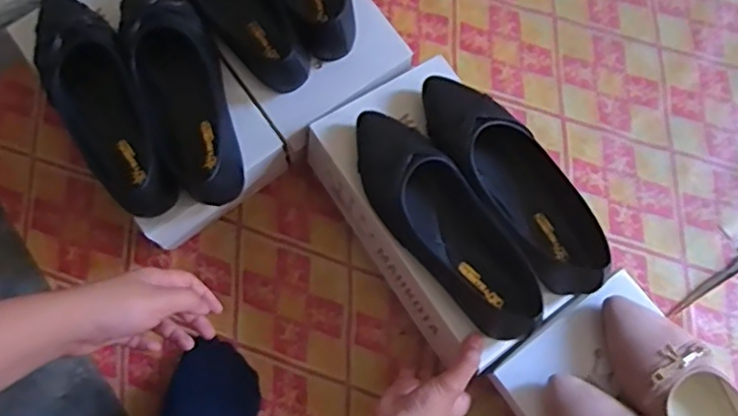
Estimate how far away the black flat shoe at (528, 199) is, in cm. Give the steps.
Edge pixels: (433, 77), (598, 289)
Real span across the line of sight: about 25.9 cm
Span in pixels = sqrt((598 - 433)^2 + (289 - 77)^2) = 269 px
Focal length: about 640 px
Distance = focal length * real span / span in pixels = 640 * 25.9 / 269 = 61.6 cm
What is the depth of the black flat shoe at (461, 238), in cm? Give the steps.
Edge pixels: (361, 112), (523, 335)
Real span across the line of sight: about 25.7 cm
Span in pixels = sqrt((523 - 361)^2 + (335 - 112)^2) = 276 px
Distance = focal length * real span / span in pixels = 640 * 25.7 / 276 = 59.6 cm
